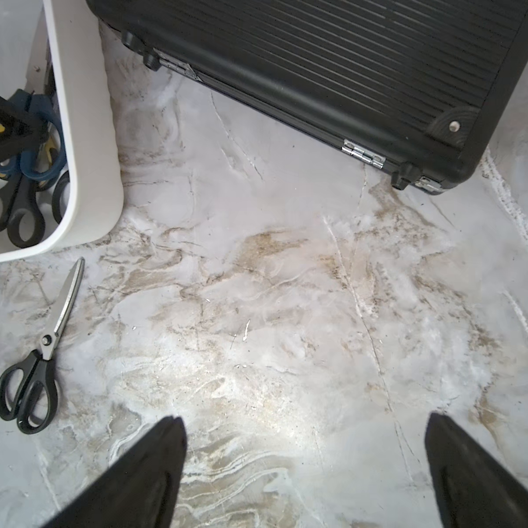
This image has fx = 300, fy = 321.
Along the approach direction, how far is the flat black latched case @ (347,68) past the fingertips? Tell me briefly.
Still 6.3 inches.

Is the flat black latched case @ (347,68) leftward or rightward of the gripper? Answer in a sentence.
I'd say right.

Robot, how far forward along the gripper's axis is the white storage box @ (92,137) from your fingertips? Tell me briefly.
The white storage box @ (92,137): 7.2 inches.

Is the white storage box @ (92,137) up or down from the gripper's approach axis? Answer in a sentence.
Shift up.

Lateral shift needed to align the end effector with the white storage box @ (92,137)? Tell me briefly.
Looks like 6.7 inches to the left.

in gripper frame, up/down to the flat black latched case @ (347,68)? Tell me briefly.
4.2 inches up.

